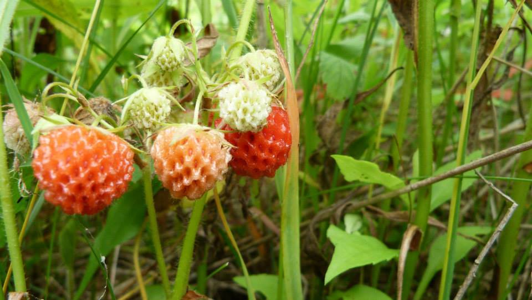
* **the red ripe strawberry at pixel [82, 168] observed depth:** 4.4 inches.
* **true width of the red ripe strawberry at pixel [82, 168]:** 0.6 inches.
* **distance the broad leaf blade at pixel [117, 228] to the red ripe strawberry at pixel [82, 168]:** 1.8 inches.
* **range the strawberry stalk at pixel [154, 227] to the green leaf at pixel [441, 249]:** 2.6 inches.
